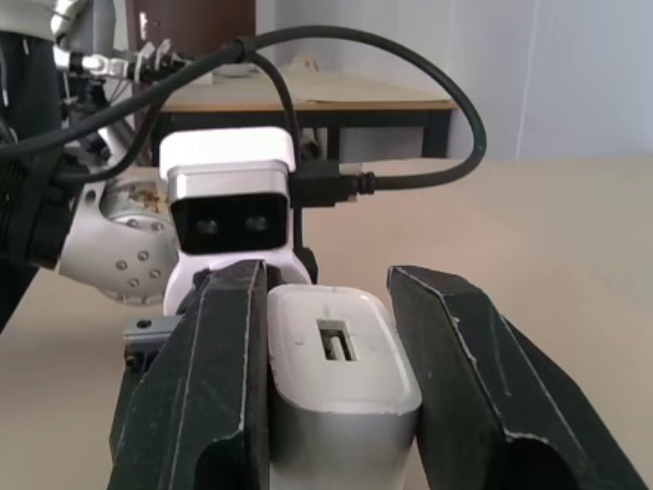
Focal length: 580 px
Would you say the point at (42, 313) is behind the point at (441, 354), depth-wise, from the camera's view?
Yes.

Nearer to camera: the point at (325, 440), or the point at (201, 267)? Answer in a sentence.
Of the point at (325, 440) and the point at (201, 267), the lower depth value goes to the point at (325, 440).

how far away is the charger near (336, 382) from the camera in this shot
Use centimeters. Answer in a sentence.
From where the picture was taken, the charger near (336, 382) is about 8.3 cm away.

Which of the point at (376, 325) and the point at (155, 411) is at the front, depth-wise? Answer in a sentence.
From the camera's viewpoint, the closer of the point at (376, 325) and the point at (155, 411) is the point at (155, 411).

